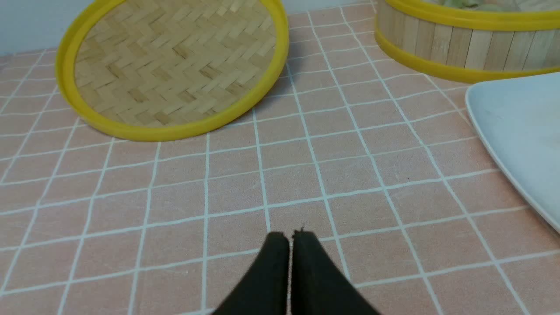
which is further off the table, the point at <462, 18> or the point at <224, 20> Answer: point at <462, 18>
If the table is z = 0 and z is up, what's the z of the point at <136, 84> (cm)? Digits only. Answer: 1.6
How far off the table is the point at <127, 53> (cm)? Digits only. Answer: 3.0
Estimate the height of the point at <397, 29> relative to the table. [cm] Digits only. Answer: 3.6
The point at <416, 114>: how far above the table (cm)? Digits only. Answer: 0.0
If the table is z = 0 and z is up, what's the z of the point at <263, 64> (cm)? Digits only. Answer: 2.5
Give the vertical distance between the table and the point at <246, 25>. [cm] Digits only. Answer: 4.0
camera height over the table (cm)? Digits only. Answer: 23.5
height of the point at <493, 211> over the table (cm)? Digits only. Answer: 0.0
